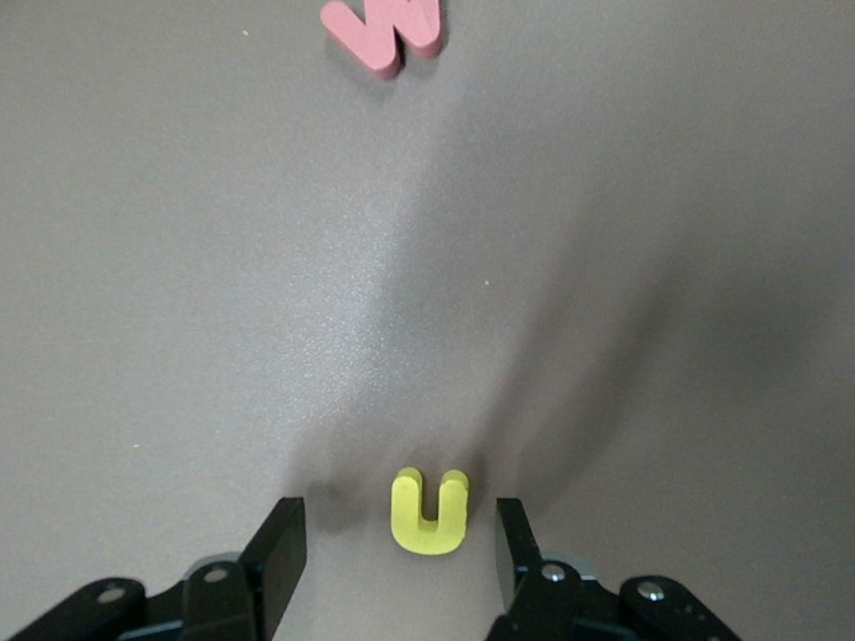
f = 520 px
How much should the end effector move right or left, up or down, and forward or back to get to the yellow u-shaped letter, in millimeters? right 6, down 1 and back 6
